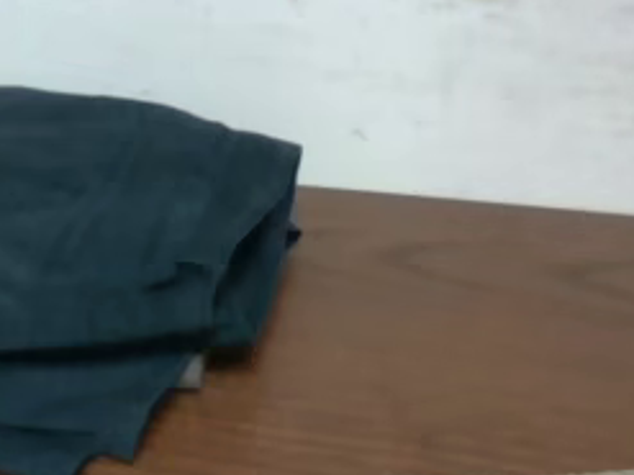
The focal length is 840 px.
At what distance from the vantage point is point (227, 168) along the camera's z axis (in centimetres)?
48.7

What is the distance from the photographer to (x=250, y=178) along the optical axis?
48.0 centimetres

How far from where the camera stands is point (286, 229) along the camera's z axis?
526 mm

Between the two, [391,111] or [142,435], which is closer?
[142,435]

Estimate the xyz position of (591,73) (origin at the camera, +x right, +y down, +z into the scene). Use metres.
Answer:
(0.184, -0.109, 0.587)

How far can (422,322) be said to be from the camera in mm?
469

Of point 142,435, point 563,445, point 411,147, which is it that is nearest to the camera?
point 142,435

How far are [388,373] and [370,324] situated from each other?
0.045 meters

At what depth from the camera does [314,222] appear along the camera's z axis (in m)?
0.568

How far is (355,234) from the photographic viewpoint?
1.831 feet

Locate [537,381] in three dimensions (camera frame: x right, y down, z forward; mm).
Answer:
(112, 74, 428)

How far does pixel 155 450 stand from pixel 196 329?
5.7cm

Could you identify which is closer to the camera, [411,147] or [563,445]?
[563,445]

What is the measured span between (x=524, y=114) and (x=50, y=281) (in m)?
0.358

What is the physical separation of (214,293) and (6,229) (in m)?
0.122

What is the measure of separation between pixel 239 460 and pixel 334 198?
28.7 cm

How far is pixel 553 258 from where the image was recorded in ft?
1.819

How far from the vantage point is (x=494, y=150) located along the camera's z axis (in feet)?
2.008

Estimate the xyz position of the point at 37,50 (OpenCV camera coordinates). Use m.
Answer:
(-0.198, -0.131, 0.589)

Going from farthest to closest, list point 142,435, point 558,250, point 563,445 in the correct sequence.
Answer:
point 558,250 → point 563,445 → point 142,435

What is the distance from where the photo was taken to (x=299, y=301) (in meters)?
0.476

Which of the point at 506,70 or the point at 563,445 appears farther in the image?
the point at 506,70

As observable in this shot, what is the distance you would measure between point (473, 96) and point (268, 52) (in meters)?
0.145
